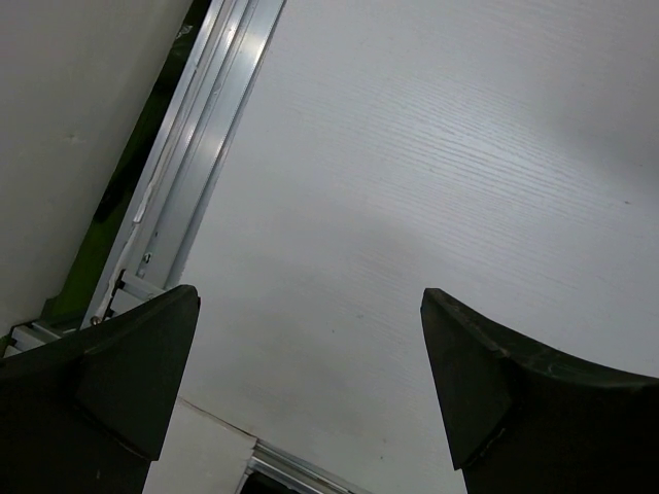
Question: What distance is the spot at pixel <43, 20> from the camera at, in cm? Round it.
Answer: approximately 26 cm

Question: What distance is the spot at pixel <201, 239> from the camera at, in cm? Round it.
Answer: approximately 35 cm

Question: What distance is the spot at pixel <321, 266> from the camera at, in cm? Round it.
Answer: approximately 33 cm

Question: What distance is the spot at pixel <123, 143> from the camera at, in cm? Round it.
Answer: approximately 38 cm

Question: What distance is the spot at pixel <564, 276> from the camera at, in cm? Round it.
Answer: approximately 31 cm

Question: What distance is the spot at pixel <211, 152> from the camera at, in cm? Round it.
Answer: approximately 35 cm

